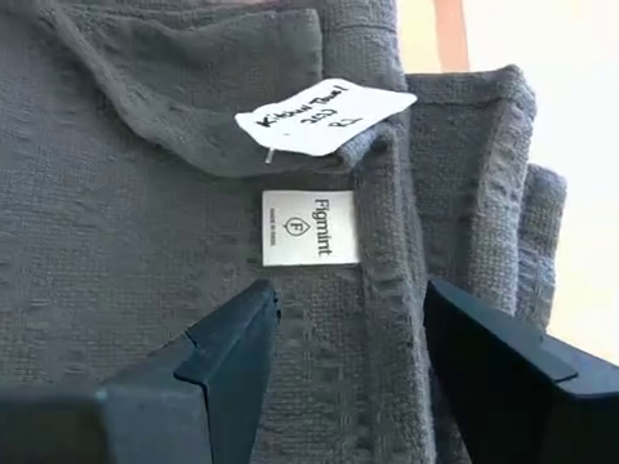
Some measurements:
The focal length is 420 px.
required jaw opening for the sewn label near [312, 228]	1.4 inches
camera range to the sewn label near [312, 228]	6.0 inches
